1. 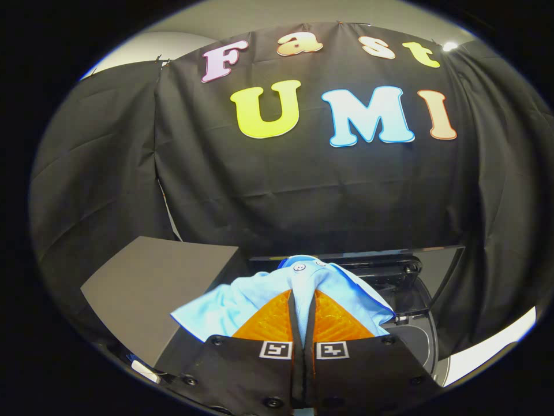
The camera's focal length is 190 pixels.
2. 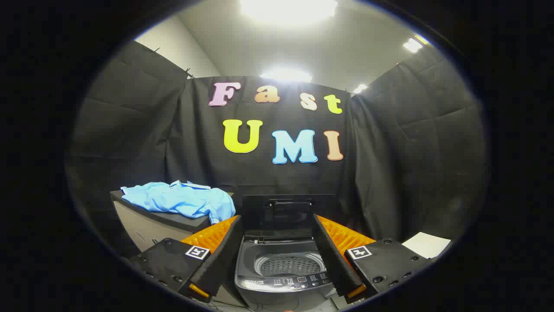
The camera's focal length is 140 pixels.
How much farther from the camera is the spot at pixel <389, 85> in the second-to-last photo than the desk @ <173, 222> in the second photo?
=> 12.7 inches
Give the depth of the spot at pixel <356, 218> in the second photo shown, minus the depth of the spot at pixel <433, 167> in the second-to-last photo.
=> 15.7 inches
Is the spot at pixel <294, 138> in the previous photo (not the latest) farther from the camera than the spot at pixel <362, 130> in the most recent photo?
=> no
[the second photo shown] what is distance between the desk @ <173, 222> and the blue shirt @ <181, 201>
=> approx. 2.6 inches
